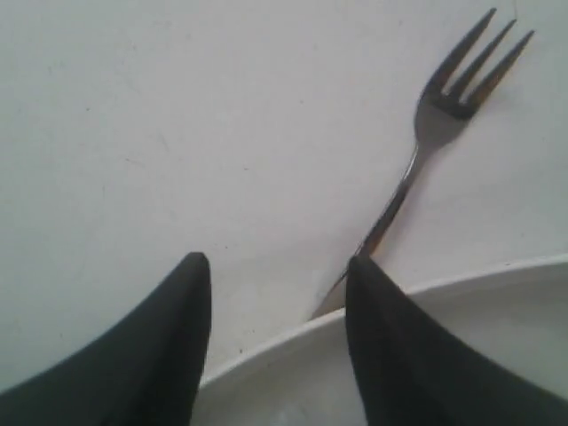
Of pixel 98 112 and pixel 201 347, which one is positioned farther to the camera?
pixel 98 112

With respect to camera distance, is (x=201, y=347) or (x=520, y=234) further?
(x=520, y=234)

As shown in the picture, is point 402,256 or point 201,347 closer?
point 201,347

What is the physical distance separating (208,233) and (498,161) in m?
0.119

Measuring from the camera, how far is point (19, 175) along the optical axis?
165mm

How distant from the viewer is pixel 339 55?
0.164 metres

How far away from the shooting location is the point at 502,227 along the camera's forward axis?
0.602ft

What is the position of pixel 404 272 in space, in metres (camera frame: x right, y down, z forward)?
(0.051, 0.033, 0.185)

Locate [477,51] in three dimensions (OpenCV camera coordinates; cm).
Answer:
(7.3, -5.4, 16.7)

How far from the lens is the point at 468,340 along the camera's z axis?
0.191m

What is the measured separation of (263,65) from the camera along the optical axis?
0.163m

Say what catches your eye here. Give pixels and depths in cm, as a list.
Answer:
- fork (412, 169): 17.2 cm

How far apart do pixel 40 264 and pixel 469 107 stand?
175 millimetres

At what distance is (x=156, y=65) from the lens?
0.524 feet

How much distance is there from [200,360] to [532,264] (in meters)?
0.145

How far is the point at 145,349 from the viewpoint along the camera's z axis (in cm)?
7.8

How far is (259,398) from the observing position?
18.3 cm

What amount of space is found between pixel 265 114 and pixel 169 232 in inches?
2.36
